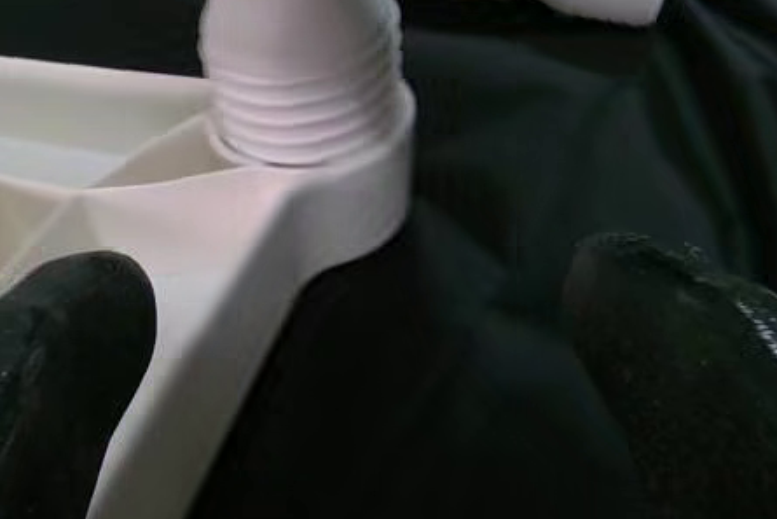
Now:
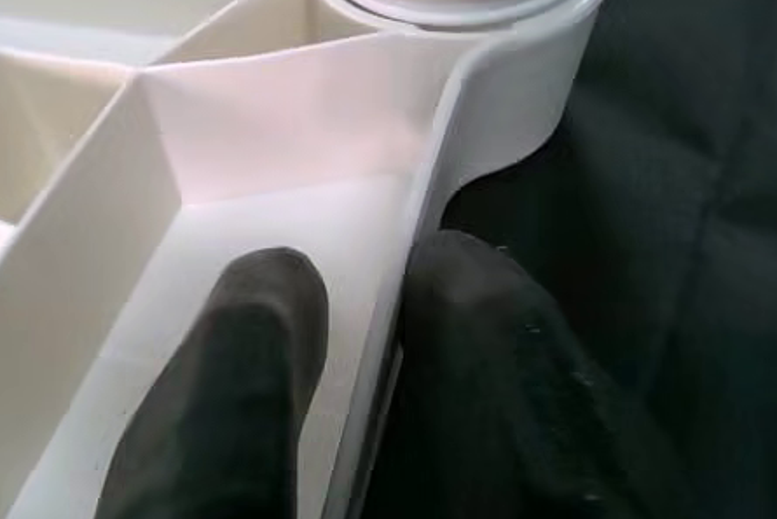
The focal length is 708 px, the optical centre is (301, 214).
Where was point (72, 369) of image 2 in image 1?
hidden
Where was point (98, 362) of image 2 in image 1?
hidden
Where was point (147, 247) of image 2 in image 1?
hidden
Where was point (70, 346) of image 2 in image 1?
hidden
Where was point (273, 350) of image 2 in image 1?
on the gripper
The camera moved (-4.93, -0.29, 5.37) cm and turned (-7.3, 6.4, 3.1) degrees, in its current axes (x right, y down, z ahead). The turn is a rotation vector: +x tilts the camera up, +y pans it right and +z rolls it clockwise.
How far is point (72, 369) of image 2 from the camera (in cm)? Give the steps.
Same point in image 1: hidden, so can't triangulate
Depth by eye ≈ 13.1 cm
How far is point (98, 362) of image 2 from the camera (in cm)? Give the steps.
Same point in image 1: hidden, so can't triangulate
Depth by eye ≈ 13.6 cm
